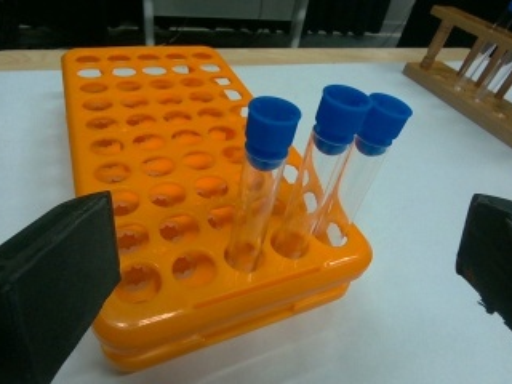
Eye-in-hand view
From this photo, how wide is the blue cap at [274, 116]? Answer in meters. I'd estimate 0.015 meters.
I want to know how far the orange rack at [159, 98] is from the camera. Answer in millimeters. 238 millimeters or so.
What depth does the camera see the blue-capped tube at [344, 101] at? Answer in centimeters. The camera is 11.5 centimeters from the blue-capped tube at [344, 101].
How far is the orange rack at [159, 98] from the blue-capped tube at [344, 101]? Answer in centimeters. They're about 15.9 centimeters apart.
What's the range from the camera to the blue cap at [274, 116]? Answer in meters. 0.106 meters from the camera.
